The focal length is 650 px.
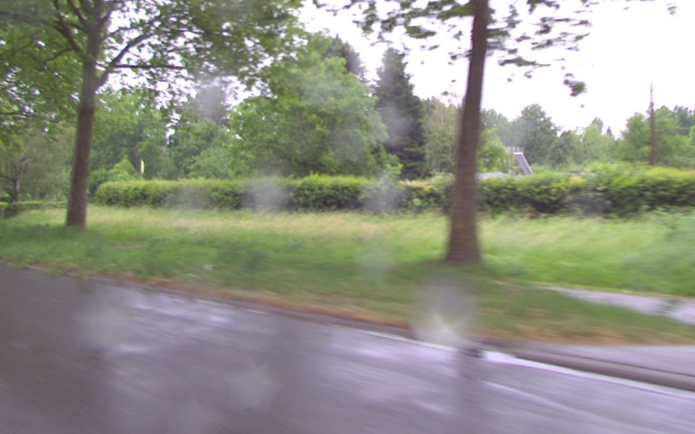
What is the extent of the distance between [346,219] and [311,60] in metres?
9.11

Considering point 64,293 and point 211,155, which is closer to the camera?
point 64,293

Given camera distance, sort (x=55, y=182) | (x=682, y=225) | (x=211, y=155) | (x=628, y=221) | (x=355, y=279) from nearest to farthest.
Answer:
(x=355, y=279)
(x=682, y=225)
(x=628, y=221)
(x=55, y=182)
(x=211, y=155)

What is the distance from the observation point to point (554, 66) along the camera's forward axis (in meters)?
13.9

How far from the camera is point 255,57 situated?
75.0 feet

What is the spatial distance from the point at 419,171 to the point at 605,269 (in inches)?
1702

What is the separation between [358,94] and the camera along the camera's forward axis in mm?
39022

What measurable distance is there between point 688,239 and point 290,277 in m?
11.6

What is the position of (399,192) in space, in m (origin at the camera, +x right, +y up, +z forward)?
(2.50, 1.16, 30.93)

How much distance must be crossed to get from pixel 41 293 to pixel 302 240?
50.0ft

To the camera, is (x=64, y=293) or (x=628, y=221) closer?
(x=64, y=293)

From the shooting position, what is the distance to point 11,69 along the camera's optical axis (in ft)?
74.5

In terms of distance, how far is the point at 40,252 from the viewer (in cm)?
1495

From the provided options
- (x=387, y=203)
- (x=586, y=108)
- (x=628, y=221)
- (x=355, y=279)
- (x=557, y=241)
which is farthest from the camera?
(x=387, y=203)

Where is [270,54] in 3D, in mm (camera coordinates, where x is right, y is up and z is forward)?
(-2442, 5044, 20671)

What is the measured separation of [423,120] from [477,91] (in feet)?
169

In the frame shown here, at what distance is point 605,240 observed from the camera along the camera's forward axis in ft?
67.8

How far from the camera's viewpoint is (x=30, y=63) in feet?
80.4

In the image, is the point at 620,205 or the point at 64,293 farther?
the point at 620,205

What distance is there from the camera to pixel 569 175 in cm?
2675

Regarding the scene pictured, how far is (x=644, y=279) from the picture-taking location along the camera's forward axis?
14448 mm

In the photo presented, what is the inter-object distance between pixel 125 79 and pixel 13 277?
14.4 metres

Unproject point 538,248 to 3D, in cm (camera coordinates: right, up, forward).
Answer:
(606, -97, 2037)
